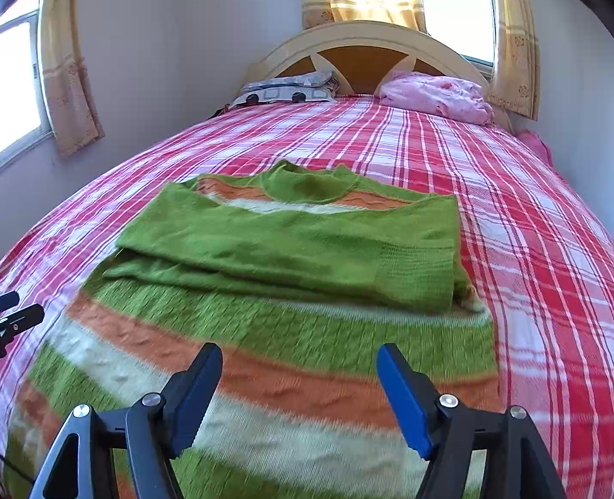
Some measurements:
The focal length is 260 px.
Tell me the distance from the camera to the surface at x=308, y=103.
46.0 in
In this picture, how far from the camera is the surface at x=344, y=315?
7.0 in
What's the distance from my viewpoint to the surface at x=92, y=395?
4.9 in
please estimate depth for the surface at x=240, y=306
7.4 in
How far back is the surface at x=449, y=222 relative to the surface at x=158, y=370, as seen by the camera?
4.1 in
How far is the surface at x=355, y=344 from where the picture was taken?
6.2 in
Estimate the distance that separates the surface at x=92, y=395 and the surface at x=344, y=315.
8.1 in
